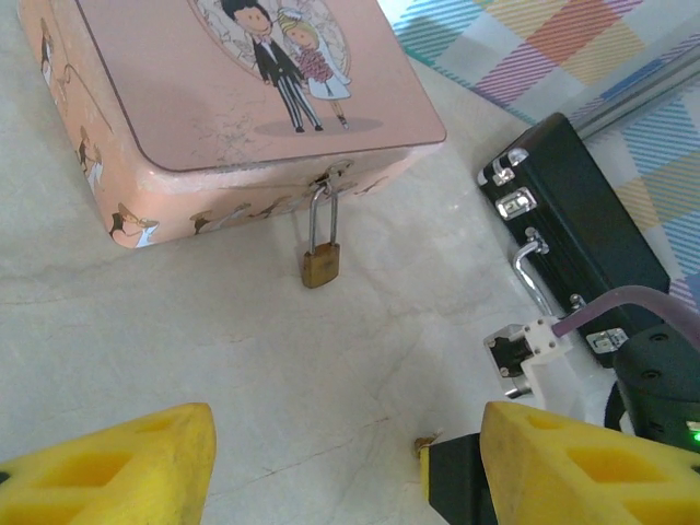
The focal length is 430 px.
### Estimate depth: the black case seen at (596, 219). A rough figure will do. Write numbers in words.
Fifty-two centimetres

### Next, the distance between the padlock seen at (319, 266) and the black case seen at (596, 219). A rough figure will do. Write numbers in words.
Forty centimetres

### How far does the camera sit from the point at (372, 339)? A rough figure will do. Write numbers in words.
Thirty-three centimetres

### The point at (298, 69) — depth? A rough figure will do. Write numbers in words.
Twenty-seven centimetres

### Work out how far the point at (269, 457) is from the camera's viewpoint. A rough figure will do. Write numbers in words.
Twenty-five centimetres

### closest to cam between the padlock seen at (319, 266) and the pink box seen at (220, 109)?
The pink box

